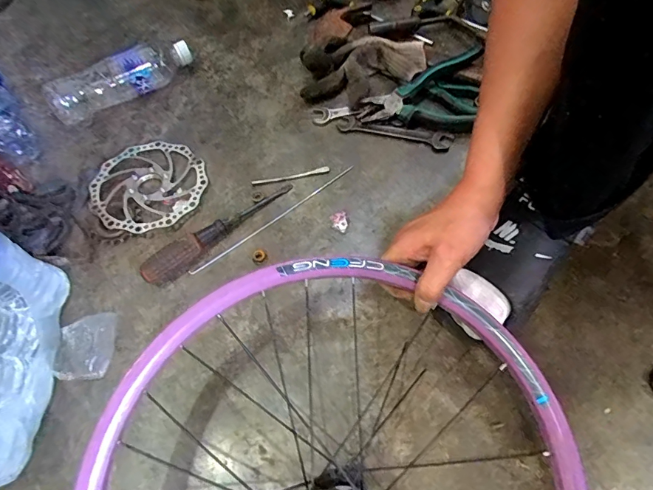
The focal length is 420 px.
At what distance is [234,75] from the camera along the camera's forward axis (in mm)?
664

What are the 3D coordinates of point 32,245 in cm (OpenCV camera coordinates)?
(-36.1, 0.0, 51.5)

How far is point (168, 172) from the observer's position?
0.580 meters

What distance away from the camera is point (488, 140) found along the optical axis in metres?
0.373

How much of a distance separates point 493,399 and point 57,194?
23.42 inches

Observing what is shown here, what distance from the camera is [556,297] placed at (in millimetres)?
470

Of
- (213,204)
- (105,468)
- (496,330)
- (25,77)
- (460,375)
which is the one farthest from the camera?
(25,77)

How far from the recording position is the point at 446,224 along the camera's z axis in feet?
1.247

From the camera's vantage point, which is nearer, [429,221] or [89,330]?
[429,221]

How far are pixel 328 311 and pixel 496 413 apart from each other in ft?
0.669

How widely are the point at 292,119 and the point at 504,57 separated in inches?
13.04

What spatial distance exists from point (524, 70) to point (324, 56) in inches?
14.00

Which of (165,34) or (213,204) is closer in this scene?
(213,204)

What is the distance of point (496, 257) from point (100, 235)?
47.9 cm

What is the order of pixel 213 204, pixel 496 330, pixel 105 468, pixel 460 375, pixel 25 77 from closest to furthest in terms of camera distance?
pixel 105 468
pixel 496 330
pixel 460 375
pixel 213 204
pixel 25 77

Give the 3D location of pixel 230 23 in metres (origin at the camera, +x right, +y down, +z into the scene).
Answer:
(-0.164, -0.376, 0.713)

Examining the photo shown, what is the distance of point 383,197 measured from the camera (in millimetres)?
548

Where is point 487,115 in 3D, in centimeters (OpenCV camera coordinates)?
(14.4, -11.5, 37.3)

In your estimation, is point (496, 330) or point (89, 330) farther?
point (89, 330)

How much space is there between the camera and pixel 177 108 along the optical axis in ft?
2.087

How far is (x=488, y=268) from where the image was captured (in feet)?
1.437

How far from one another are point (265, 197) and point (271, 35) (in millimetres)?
315

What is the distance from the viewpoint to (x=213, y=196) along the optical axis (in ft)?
1.846
